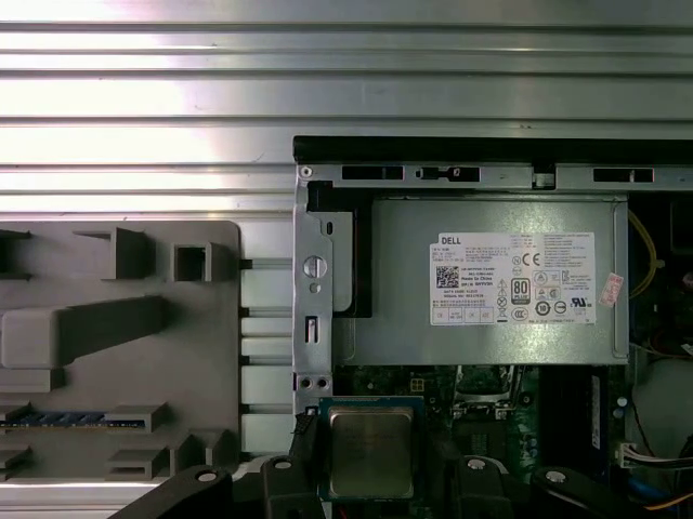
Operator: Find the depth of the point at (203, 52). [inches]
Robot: Around 14.1 in
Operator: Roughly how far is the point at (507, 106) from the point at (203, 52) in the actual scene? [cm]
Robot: Around 26.1 cm
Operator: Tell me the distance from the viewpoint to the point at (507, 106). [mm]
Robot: Around 360 mm
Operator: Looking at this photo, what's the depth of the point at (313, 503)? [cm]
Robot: Around 9.0 cm
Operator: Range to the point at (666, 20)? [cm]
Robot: Around 36.3 cm
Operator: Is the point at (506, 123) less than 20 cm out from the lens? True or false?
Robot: False
